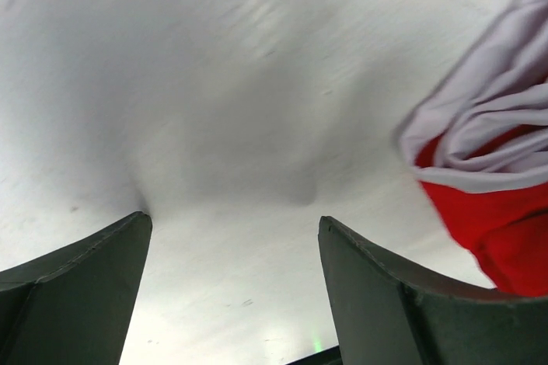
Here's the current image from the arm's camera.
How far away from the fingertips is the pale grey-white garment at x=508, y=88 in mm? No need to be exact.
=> approx 116 mm
